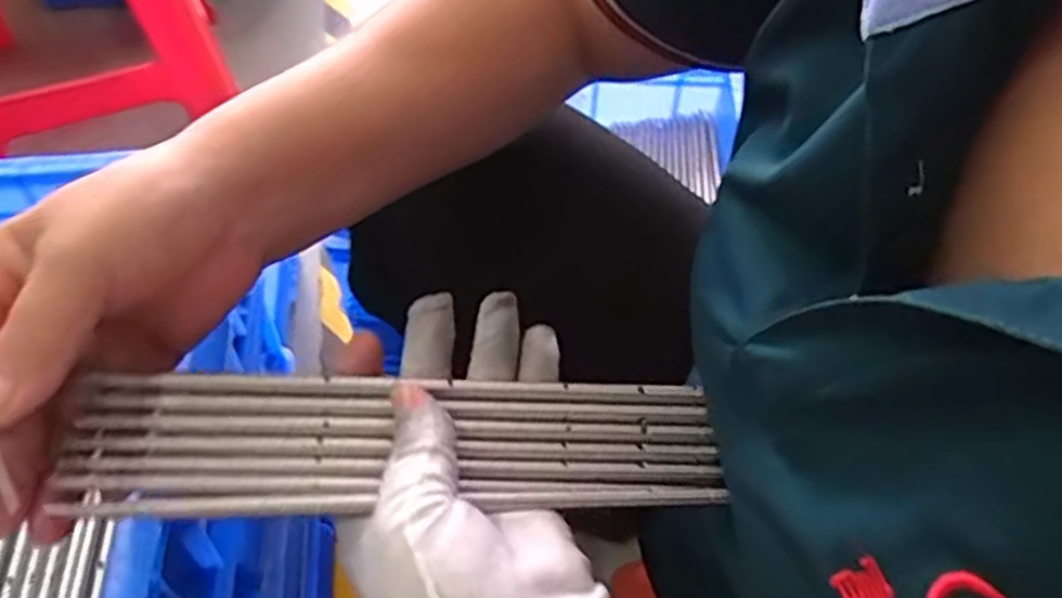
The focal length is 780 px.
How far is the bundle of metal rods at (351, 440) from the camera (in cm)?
29.9
